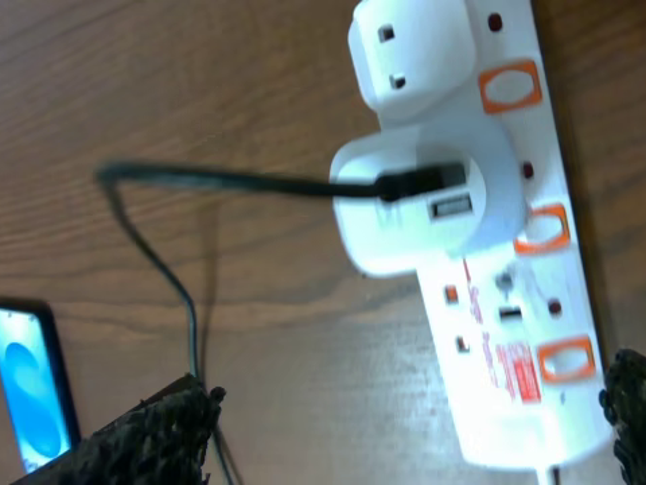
Prompt: Are my finger tips less than 80 centimetres off from the phone? (Y/N)
Response: Y

